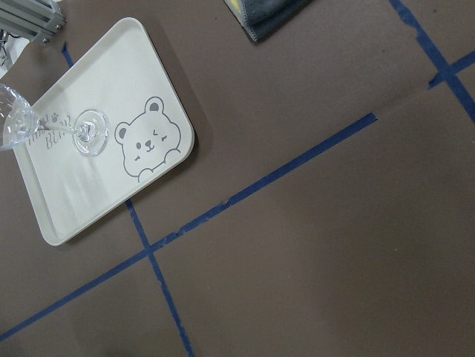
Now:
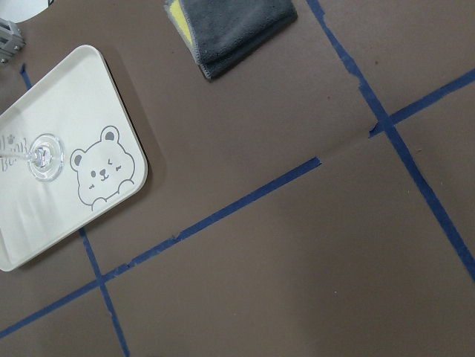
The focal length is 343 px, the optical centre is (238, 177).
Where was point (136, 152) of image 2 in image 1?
[182, 121]
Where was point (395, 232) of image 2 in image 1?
[459, 184]
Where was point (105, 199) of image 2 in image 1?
[152, 170]
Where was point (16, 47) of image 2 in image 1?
[57, 26]
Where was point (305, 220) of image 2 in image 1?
[361, 178]
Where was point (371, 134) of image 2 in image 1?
[431, 86]
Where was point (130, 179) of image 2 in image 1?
[177, 148]
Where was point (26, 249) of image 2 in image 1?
[73, 223]
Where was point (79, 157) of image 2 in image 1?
[124, 130]
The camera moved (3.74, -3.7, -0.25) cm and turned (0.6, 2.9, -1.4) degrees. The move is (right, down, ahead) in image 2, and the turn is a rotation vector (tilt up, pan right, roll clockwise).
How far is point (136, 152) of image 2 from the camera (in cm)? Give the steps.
Match in image 1: (182, 121)
Lens distortion: small
With the camera's turn undone = (182, 121) rotated by (-0.6, -2.9, 1.4) degrees = (165, 123)
Shift in x = 165 - 136 = 29 px
Pixels from centre = 165 - 238 = -73 px
Depth = (focal length * move right - pixels from centre * move ahead) / shift = (343 * 3.74 - (-73) * (-0.25)) / 29 = (1282.82 - 18.25) / 29 = 1264.57 / 29 = 43.6 cm
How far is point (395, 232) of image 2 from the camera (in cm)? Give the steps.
Match in image 1: (459, 184)
Lens distortion: small
With the camera's turn undone = (459, 184) rotated by (-0.6, -2.9, 1.4) degrees = (435, 192)
Shift in x = 435 - 395 = 40 px
Pixels from centre = 435 - 238 = 197 px
Depth = (focal length * move right - pixels from centre * move ahead) / shift = (343 * 3.74 - 197 * (-0.25)) / 40 = (1282.82 - (-49.25)) / 40 = 1332.07 / 40 = 33.3 cm
